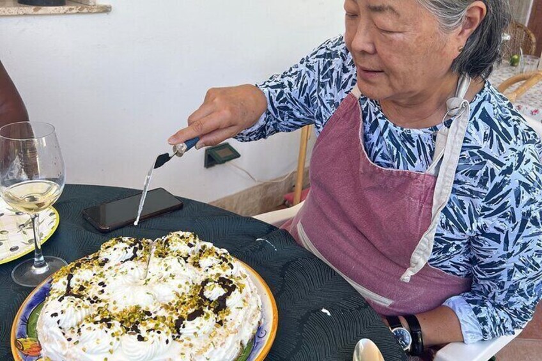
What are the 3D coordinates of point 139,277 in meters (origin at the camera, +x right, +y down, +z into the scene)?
(-0.22, 0.16, 0.81)

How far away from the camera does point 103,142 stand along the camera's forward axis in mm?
1860

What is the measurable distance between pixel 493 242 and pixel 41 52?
142cm

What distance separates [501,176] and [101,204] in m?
0.85

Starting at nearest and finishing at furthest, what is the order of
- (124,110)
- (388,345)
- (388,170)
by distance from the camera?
(388,345), (388,170), (124,110)

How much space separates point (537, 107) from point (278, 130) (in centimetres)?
145

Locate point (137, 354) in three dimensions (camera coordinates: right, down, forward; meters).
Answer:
(-0.18, 0.24, 0.67)

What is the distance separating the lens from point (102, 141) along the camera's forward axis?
1855mm

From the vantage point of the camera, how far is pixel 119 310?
0.73 meters

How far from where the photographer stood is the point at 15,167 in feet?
2.83

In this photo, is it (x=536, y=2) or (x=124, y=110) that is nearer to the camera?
(x=124, y=110)

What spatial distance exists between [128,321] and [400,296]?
2.12ft

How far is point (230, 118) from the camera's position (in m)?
1.14

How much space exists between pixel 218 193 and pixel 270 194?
39 cm

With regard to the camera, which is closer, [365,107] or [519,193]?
[519,193]

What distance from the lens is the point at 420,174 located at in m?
1.01

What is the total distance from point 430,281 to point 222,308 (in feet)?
1.82

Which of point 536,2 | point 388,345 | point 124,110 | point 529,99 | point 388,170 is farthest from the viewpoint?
point 536,2

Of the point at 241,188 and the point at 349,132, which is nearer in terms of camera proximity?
the point at 349,132

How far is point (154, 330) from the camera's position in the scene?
0.69 m

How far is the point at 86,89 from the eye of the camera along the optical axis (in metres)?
1.73

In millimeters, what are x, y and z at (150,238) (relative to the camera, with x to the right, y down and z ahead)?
(-252, 122, 1021)

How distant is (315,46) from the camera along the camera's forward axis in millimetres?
2496
